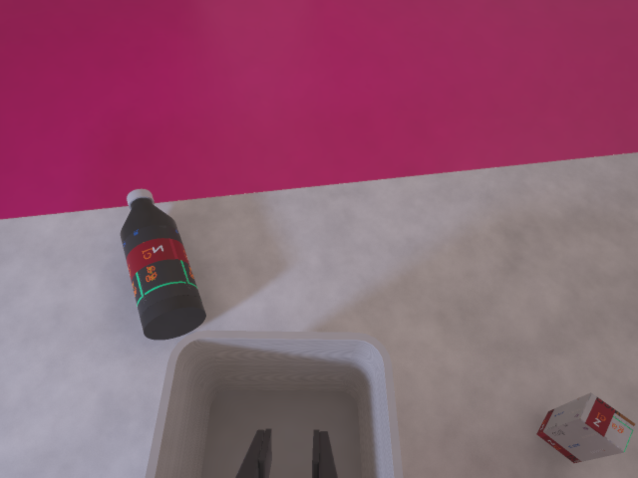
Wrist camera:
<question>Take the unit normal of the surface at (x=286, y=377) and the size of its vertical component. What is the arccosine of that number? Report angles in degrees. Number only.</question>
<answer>90</answer>
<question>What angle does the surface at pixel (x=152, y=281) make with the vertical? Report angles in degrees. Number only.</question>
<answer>76</answer>
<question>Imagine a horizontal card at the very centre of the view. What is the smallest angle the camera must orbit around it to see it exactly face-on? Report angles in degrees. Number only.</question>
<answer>34</answer>
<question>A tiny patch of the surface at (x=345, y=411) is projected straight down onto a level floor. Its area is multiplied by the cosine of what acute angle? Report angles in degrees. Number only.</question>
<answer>0</answer>
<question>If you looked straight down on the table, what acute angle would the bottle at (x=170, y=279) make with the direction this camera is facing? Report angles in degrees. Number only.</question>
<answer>29</answer>
